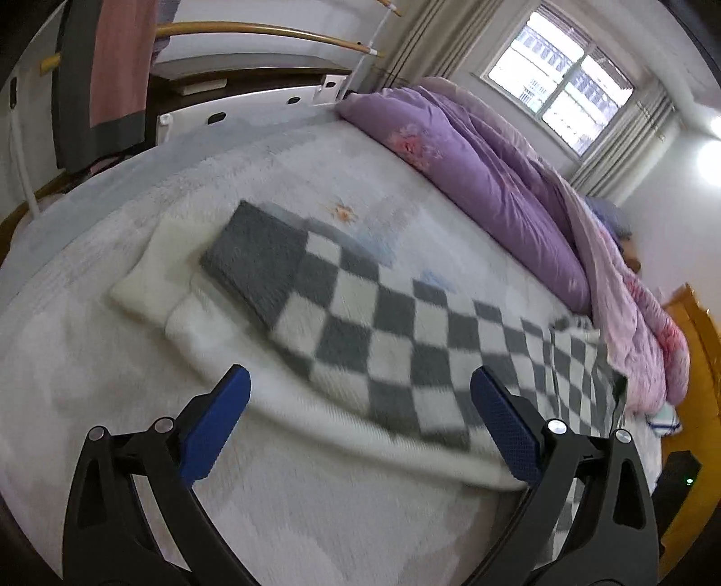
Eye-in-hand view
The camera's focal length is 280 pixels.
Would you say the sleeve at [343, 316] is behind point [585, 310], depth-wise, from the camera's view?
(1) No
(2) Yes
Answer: (1) No
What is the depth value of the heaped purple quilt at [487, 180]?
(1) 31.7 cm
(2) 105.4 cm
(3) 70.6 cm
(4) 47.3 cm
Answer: (4) 47.3 cm
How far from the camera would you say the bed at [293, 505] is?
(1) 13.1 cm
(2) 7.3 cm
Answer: (1) 13.1 cm
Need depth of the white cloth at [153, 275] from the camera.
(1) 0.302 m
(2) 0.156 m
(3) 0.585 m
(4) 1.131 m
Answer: (2) 0.156 m
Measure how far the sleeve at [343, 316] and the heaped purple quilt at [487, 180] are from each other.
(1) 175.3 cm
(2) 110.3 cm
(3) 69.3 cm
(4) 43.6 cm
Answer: (4) 43.6 cm
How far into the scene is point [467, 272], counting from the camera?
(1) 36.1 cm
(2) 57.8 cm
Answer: (1) 36.1 cm
